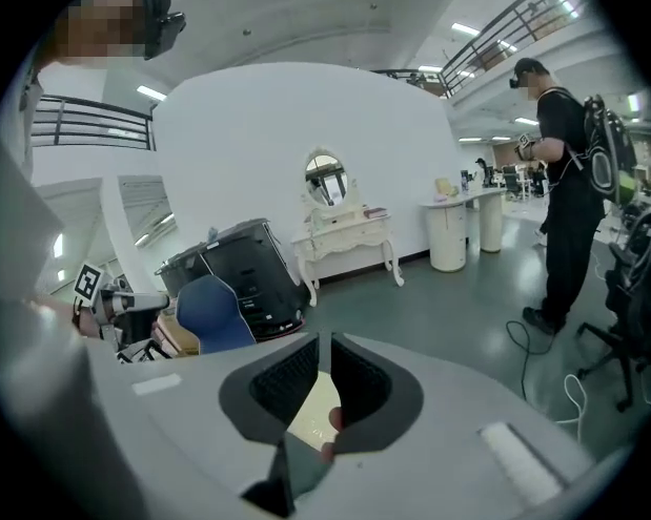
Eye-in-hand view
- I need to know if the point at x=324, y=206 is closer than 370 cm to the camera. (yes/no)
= Yes
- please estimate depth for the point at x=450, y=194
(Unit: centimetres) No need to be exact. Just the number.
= 133
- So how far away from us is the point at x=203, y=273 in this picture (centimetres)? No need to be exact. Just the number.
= 147
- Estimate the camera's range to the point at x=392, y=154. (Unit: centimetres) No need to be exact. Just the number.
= 150
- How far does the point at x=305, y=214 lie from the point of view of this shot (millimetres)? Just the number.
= 1759
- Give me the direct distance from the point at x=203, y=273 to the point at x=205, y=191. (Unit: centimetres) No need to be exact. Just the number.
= 106
